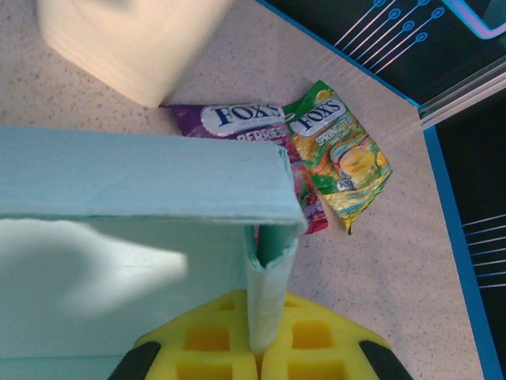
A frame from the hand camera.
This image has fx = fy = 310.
Operator: If the camera image were accidentally flipped horizontally once, which side of the gripper would the cream block at x=134, y=39 be on, right or left?
Robot: right
Operator: Going by the picture, should the box at x=142, y=174 be shifted right or left to make it less off-centre?
Robot: right
Operator: Turning the picture 90 degrees anticlockwise into portrait, which half would hold the cream block at x=134, y=39, the top or bottom?
Robot: bottom
